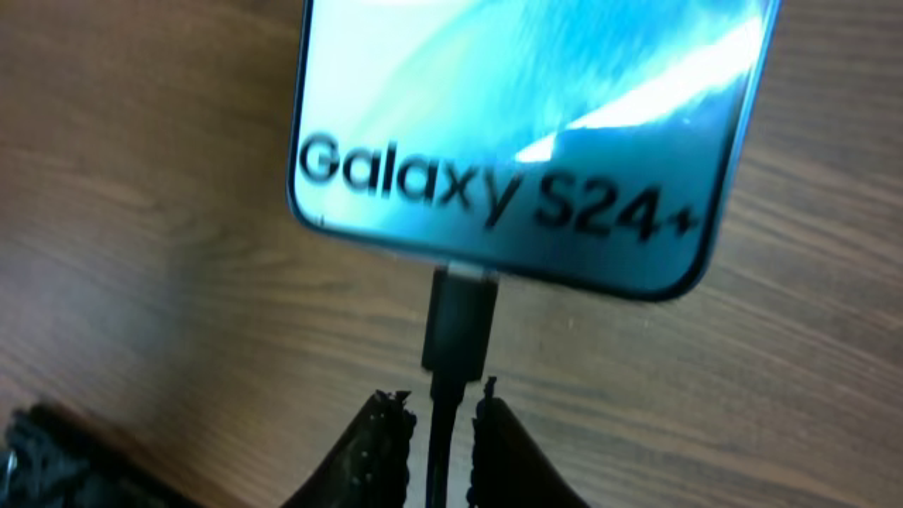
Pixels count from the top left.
Where's the phone at (518,127) relative to the claw, left or right?
right
How far above or below the gripper's pointing line does the phone at (518,127) sit in the in-hand camera?
up by 5.8 centimetres
